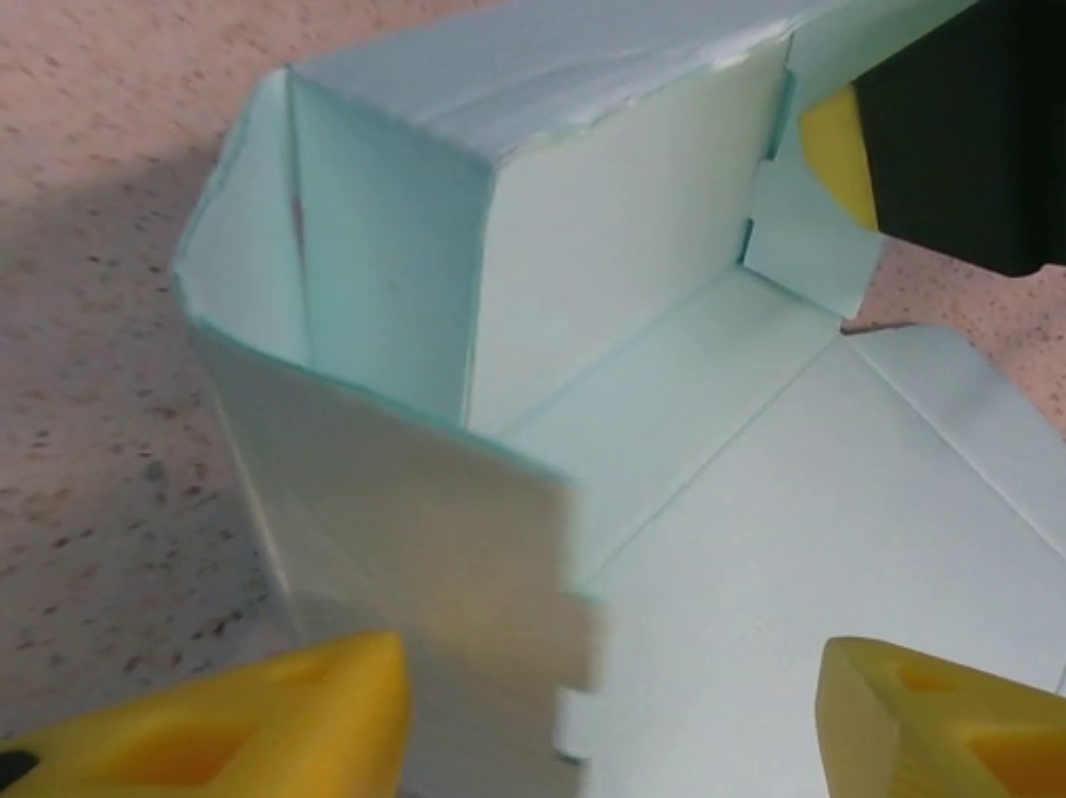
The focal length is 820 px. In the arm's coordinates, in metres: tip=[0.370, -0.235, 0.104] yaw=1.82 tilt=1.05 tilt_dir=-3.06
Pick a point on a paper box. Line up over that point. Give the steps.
Paper box: pixel (609, 333)
Where the gripper would land: (496, 769)
Gap right in the image ≈ 0.021 m
Gap up in the image ≈ 0.107 m
Image right, in the arm's axes = (cos(yaw), sin(yaw)) = (cos(1.82), sin(1.82)) = (-0.247, 0.969)
Image up, in the arm's axes = (-sin(yaw), cos(yaw)) = (-0.969, -0.247)
Move = gap right × image right + gap up × image up = 0.021 × (-0.247, 0.969) + 0.107 × (-0.969, -0.247) = (-0.109, -0.006) m
Goal = tip + move = (0.370, -0.235) + (-0.109, -0.006) = (0.261, -0.241) m
Length of the move = √((-0.109)² + (-0.006)²) = 0.109 m
Lined up already (within 0.02 m)? 0.109 ≥ 0.02, so no
